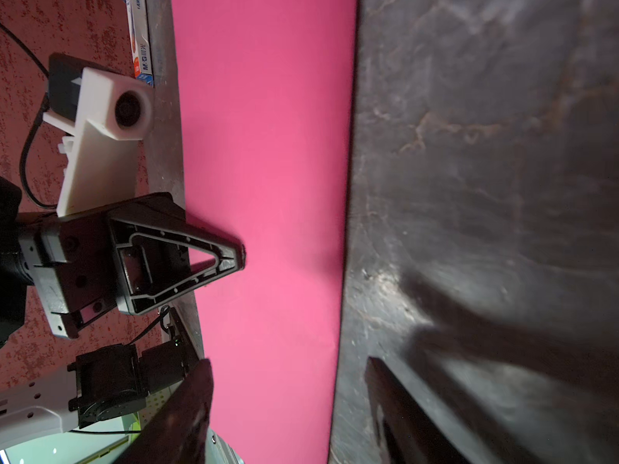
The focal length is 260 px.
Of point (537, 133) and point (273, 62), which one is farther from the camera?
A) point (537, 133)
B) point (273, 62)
B
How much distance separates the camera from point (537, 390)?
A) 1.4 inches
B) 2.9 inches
B
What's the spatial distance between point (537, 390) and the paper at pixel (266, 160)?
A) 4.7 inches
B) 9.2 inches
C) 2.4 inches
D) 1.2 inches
A
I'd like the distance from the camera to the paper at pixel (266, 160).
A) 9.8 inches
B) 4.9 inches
B
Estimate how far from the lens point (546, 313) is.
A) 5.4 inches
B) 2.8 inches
B
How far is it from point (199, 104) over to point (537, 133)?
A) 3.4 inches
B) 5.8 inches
B
